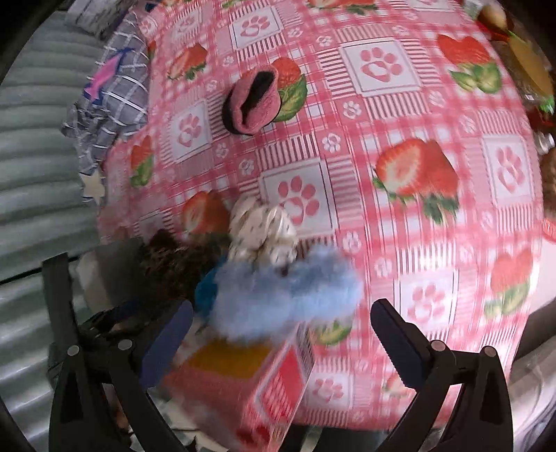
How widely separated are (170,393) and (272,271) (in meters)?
0.133

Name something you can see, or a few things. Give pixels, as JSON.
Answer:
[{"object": "checked grey cloth", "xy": [111, 93]}]

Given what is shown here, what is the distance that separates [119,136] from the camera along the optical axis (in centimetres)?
31.6

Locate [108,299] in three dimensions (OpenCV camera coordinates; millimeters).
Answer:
(-256, 94, 235)

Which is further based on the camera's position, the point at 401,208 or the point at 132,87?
the point at 132,87

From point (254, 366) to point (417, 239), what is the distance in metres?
0.179

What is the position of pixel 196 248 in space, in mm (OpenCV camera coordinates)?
(-106, 16, 259)

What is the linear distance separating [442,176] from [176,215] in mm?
327

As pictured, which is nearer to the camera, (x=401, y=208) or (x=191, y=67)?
(x=401, y=208)

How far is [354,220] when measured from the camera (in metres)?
0.195

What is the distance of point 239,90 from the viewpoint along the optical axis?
0.153m

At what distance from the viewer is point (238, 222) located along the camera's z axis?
192 mm

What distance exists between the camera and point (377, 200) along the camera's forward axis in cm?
18.3

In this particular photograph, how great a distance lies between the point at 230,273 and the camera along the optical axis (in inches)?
6.87

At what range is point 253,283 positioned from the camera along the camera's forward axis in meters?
0.164

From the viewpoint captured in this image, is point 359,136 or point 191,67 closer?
point 359,136

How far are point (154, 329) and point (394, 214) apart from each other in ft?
0.658

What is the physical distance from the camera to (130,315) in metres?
0.214
